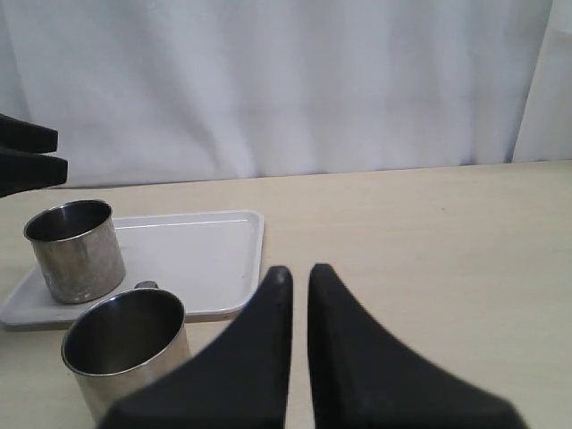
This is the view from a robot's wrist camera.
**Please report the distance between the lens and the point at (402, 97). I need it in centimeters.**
Along the camera's viewing axis, the point at (402, 97) is 66.8 centimeters out.

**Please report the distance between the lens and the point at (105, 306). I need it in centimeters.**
Along the camera's viewing axis, the point at (105, 306) is 34.5 centimeters out.

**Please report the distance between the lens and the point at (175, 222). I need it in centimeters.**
Along the camera's viewing axis, the point at (175, 222) is 61.5 centimeters out.

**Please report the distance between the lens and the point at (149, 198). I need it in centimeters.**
Along the camera's viewing axis, the point at (149, 198) is 69.7 centimeters out.

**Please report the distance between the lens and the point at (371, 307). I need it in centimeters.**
Along the camera's viewing axis, the point at (371, 307) is 43.9 centimeters out.

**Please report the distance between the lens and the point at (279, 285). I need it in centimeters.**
Along the camera's viewing axis, the point at (279, 285) is 10.1 centimeters out.

